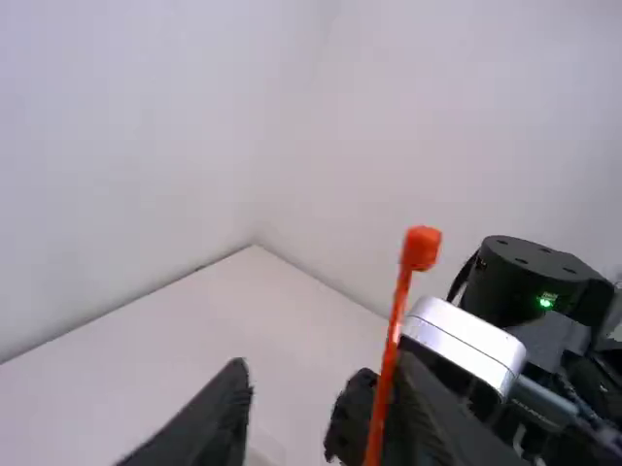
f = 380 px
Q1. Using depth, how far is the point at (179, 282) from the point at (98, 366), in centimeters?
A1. 25.3

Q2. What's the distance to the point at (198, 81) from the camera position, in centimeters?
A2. 57.9

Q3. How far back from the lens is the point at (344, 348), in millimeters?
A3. 781

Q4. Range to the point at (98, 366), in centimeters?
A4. 51.5

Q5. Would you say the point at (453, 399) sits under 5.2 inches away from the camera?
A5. yes

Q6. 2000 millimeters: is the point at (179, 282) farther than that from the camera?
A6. no

